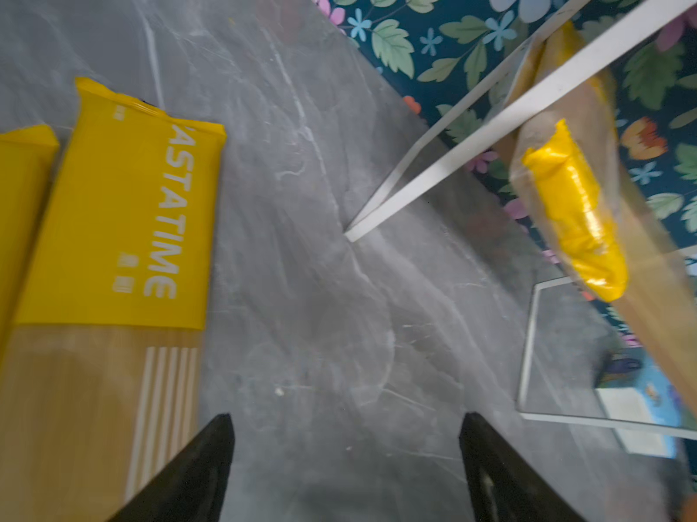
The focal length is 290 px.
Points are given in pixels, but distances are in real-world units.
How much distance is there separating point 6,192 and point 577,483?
591mm

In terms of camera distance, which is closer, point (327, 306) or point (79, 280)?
point (79, 280)

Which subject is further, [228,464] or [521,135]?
[521,135]

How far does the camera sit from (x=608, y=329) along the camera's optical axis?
1.874ft

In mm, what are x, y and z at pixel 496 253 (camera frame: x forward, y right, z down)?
(434, 220, -9)

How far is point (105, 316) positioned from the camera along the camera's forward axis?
151 mm

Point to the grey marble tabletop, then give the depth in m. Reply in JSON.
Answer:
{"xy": [311, 294], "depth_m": 0.249}

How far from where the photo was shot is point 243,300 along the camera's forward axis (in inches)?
8.56

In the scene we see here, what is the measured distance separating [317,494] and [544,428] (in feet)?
1.04

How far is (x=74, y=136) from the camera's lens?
0.583 feet

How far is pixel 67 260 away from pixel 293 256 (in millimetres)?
140

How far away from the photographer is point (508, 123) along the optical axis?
6.27 inches

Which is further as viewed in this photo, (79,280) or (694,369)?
(694,369)

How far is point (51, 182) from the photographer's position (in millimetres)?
174

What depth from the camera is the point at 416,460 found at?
9.95 inches

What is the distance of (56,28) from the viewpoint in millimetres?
212

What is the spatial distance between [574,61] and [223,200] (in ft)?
0.76

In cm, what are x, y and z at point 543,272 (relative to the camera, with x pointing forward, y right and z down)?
(49.6, 33.3, 2.0)
